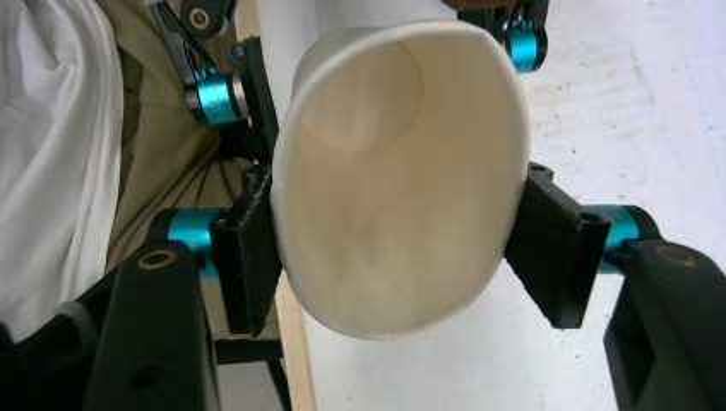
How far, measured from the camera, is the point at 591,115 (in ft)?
0.851

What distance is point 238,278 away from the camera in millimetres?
76

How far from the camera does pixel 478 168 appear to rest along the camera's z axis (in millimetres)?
108

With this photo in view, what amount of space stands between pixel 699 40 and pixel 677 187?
11.4 centimetres

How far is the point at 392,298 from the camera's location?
0.107 meters

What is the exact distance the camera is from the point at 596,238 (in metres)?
0.074

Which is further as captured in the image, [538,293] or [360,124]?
[360,124]

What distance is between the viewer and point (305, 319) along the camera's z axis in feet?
0.755

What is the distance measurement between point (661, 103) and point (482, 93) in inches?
9.80

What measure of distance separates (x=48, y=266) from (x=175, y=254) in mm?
290

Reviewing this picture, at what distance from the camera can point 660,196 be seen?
0.836 ft

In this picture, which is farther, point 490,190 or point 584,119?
point 584,119

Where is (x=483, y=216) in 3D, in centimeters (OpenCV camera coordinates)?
(3.4, 0.3, 10.5)

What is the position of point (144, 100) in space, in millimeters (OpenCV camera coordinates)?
(-186, -90, 316)

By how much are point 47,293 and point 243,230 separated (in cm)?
30.1

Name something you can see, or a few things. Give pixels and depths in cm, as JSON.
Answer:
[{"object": "cup", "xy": [403, 197], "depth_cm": 13.6}]

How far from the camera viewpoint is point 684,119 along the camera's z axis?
0.864 ft

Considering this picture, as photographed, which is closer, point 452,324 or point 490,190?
point 490,190
